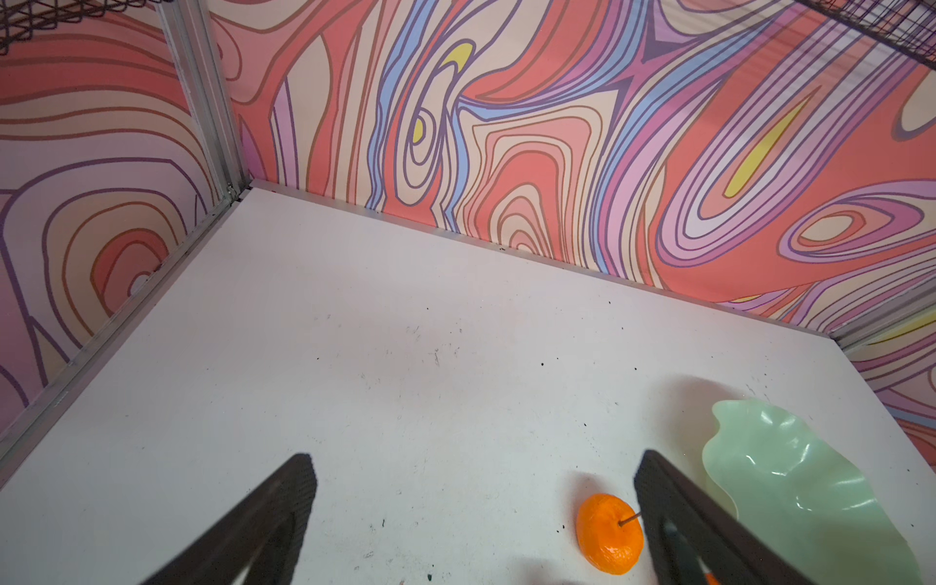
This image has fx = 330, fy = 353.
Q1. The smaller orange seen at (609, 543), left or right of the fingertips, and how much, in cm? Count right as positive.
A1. +12.6

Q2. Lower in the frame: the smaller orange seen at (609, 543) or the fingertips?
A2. the smaller orange seen at (609, 543)

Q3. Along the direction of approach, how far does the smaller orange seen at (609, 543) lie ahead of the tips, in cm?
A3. 10.3

